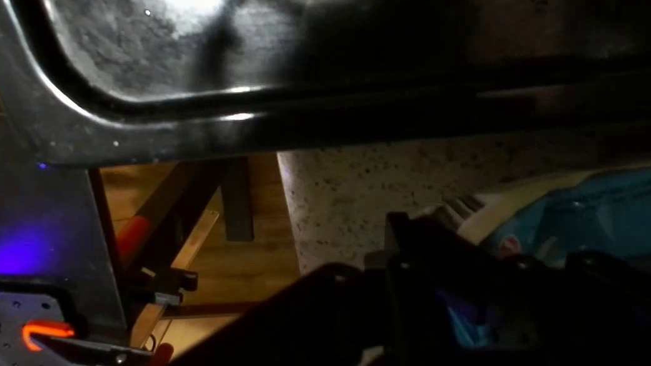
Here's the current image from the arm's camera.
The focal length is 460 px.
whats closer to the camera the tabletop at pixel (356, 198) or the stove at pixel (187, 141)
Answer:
The stove.
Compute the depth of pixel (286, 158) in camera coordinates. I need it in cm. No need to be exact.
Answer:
23 centimeters.
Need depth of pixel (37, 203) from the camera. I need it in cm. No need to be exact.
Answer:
36 centimeters.
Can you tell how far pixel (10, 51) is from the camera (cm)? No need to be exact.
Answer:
16 centimeters.
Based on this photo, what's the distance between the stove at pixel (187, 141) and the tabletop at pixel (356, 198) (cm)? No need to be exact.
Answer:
9 centimeters.
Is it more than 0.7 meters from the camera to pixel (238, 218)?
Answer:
Yes.
